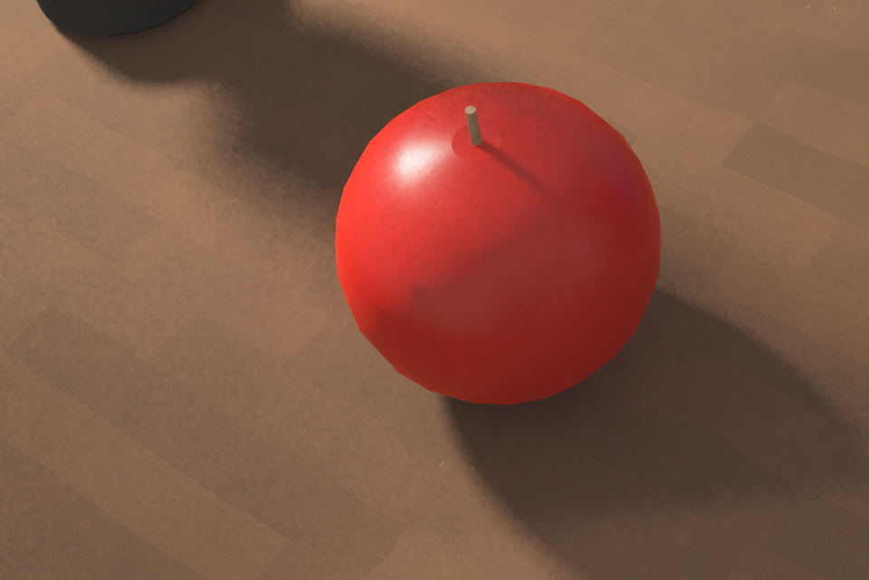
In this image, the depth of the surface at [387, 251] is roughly 32.0 cm.
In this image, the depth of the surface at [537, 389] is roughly 33.2 cm.
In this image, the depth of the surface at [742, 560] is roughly 32.8 cm.
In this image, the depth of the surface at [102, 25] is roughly 47.0 cm.
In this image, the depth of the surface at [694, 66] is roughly 42.6 cm.
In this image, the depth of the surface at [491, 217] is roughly 31.1 cm.
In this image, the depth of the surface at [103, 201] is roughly 43.2 cm.
